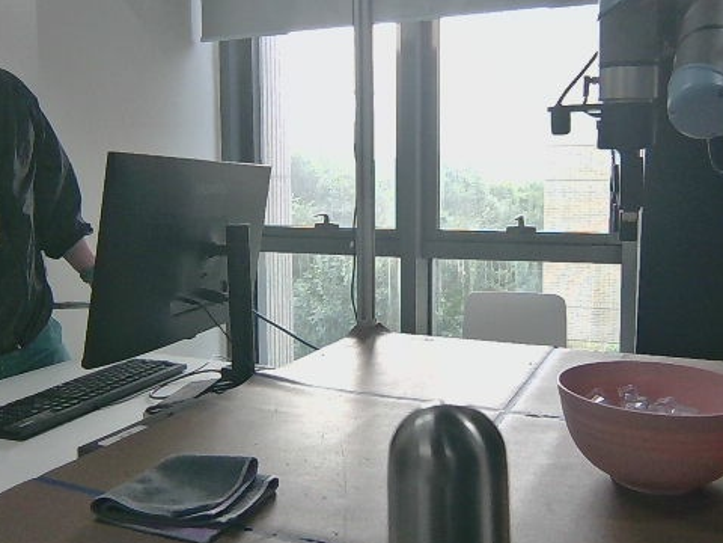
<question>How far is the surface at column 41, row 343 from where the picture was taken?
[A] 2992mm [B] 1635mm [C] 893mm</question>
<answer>B</answer>
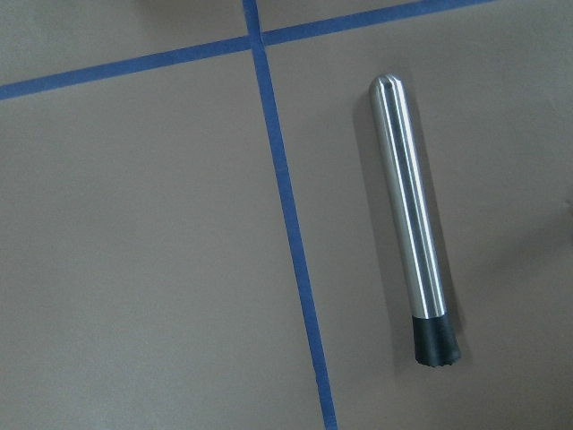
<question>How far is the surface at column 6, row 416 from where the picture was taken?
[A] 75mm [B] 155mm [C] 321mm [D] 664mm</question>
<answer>C</answer>
